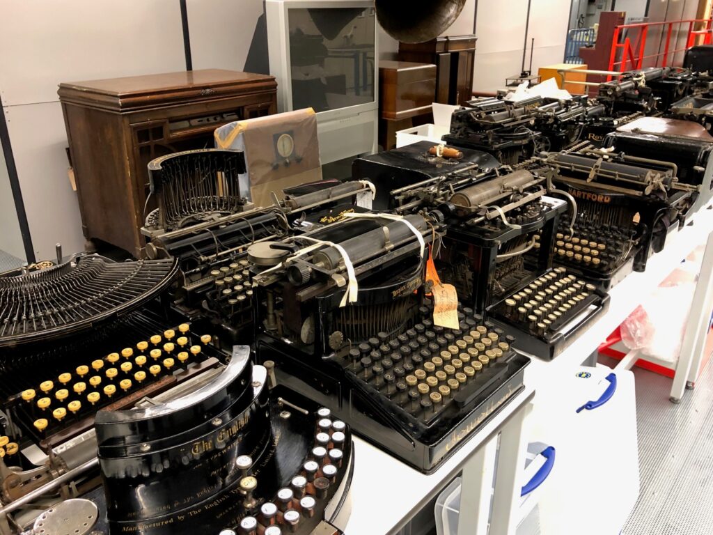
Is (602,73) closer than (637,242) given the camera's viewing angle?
No

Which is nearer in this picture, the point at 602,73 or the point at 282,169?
the point at 282,169

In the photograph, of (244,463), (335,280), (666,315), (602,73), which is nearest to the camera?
(244,463)

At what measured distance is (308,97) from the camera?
4.03m

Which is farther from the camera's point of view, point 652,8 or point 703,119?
point 652,8

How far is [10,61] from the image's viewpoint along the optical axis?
125 inches

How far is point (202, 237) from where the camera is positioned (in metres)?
1.74

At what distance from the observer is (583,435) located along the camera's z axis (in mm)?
2057

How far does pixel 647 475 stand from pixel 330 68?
3.17 metres

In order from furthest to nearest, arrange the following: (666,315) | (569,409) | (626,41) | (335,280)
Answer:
(626,41) → (666,315) → (569,409) → (335,280)

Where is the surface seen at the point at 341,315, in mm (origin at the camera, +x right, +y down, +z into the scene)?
(-37, 117, 1411)

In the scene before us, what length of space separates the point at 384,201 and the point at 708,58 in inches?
180

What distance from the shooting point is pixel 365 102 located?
4453 mm

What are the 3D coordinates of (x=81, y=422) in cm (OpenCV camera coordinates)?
(-56, 31, 116)

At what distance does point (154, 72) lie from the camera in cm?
383

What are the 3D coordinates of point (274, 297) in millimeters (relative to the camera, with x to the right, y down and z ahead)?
(-203, 73, 1424)

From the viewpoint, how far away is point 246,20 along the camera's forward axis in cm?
424

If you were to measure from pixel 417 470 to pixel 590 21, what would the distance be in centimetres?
1047

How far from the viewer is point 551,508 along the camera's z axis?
2.09 m

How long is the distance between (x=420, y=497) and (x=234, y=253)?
3.09ft

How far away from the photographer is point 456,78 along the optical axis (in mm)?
5414

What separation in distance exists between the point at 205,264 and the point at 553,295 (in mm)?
1101

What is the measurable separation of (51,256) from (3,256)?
0.28 m
